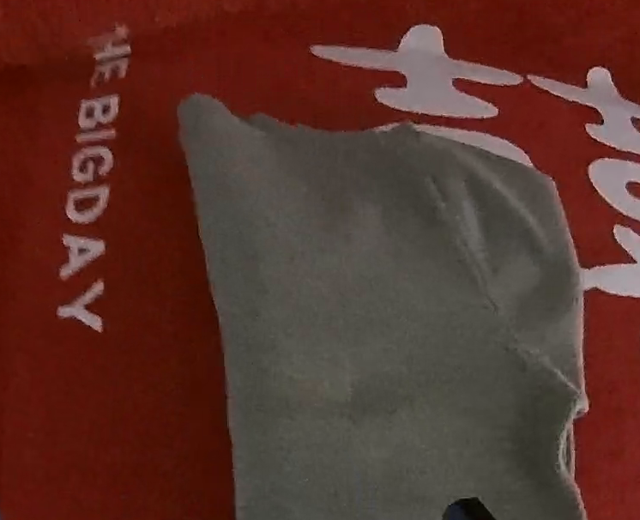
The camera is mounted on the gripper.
How far from the camera would you say point <372, 227> is?

11.6 inches from the camera.

Could you estimate how far point <228, 360> is from the camera?

9.9 inches from the camera.

Work out which of point <236, 338> and point <382, 136> is closer to the camera.

Point <236, 338>, by the look of it.

Quick check: how far is point <372, 227> from point <365, 76>?

roughly 6.8 inches

At what distance from the camera does point <365, 76> appear?

Maybe 16.1 inches.

Measure the straight-line distance from point <228, 360> to point <382, 136>.

Roughly 7.0 inches in a straight line.

How far from the camera would you say point <33, 79> is?

14.8 inches, roughly.

Can you measure point <236, 338> to point <33, 79>?

Best guess: 11.7 inches.

